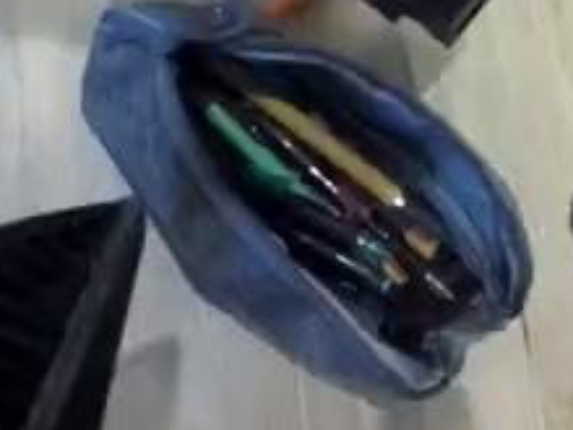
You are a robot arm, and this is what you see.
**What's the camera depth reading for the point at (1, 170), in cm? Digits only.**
46.2

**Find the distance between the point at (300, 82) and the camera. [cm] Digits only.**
42.9

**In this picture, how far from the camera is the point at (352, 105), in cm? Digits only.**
42.8

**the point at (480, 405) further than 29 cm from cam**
yep

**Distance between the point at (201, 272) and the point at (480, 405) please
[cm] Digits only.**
16.2

